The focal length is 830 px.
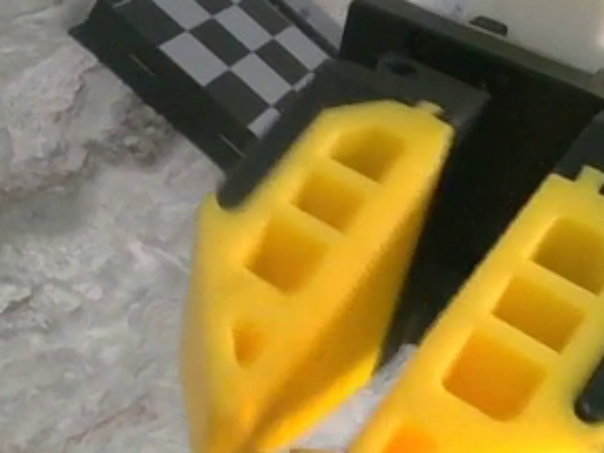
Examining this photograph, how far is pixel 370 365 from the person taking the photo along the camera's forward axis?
0.155 m

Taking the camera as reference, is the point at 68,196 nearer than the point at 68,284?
No

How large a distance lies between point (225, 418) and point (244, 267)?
0.024 meters

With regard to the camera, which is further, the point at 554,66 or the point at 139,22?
the point at 139,22

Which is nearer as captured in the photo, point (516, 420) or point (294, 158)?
point (516, 420)

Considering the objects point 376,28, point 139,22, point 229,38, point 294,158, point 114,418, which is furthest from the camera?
point 229,38

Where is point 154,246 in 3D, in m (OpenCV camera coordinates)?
(-0.087, 0.011, 0.483)

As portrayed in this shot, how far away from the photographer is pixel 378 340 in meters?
0.151

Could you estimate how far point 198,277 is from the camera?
11.9 centimetres

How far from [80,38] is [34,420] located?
0.288m

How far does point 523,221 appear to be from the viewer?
4.75 inches

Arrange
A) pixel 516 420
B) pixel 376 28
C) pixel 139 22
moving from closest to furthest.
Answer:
pixel 516 420, pixel 376 28, pixel 139 22

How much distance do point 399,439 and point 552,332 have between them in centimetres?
2.8

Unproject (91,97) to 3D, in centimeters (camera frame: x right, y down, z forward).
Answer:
(-13.8, -8.5, 53.1)

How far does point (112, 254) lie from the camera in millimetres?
460

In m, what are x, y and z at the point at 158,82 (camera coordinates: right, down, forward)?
(-0.097, -0.097, 0.549)

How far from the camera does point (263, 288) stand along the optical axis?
116mm

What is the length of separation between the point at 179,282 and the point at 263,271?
360 mm

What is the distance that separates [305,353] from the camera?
0.369 ft

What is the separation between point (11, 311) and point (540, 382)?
0.340m

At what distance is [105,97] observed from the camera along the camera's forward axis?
54.0 cm

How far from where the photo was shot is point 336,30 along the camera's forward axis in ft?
2.504

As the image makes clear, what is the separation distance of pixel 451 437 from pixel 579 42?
0.280 ft
